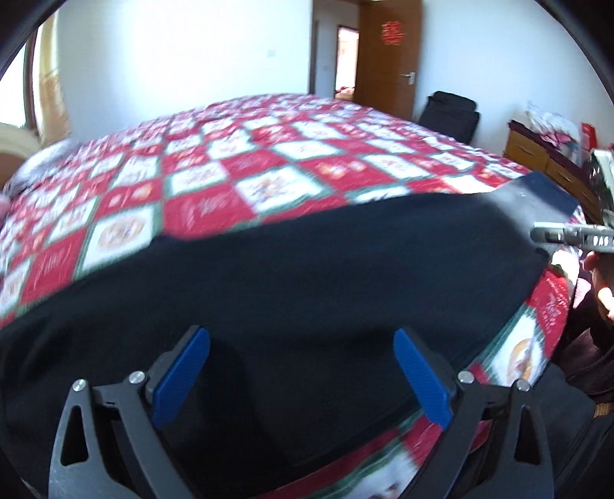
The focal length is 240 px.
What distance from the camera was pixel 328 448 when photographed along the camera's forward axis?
0.266 feet

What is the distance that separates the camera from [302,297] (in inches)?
5.18

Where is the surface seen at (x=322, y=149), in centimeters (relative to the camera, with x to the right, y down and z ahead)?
(3.6, -17.5, 33.7)

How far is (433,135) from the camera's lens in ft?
1.809

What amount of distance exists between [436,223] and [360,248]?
9.1 cm

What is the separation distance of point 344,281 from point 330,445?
9.3 centimetres

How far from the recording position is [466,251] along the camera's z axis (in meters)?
0.166

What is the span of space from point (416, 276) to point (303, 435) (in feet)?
0.395

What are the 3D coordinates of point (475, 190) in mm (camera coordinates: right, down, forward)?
(267, -109, 272)

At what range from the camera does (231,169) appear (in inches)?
11.36

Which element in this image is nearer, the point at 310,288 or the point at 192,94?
the point at 310,288

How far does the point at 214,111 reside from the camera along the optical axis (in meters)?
0.771

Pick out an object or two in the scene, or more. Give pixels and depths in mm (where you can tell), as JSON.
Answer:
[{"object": "brown door", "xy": [387, 57]}, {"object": "dark bag", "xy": [451, 115], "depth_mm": 1523}]

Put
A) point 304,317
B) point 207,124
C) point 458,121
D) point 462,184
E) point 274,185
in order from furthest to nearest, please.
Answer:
point 458,121 > point 207,124 > point 462,184 > point 274,185 > point 304,317

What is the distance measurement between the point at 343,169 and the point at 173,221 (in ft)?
0.676

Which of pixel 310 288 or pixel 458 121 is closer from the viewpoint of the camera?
pixel 310 288

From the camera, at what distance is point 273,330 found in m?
0.118

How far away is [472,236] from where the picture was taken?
0.584ft
